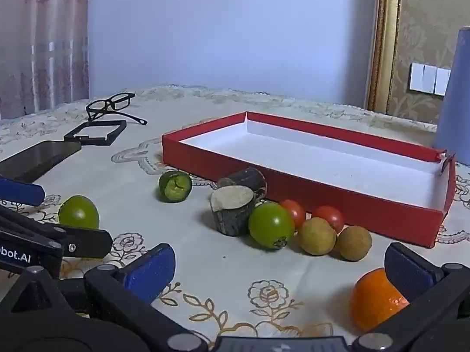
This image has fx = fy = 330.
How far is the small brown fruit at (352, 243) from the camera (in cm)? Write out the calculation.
Actual span ≈ 2.6 cm
Edges: (345, 259), (361, 227)
Apparent span = √((361 - 345)² + (259 - 227)²) = 36 px
Depth = focal length × actual span / apparent span = 330 × 2.6 / 36 = 23.8 cm
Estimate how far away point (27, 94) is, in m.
1.01
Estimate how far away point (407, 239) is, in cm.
25.5
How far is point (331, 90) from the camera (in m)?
1.12
